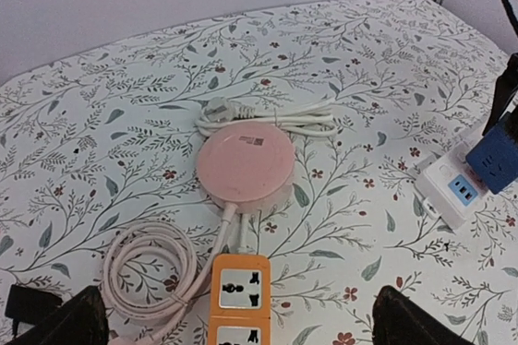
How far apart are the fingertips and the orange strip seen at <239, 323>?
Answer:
15.3 cm.
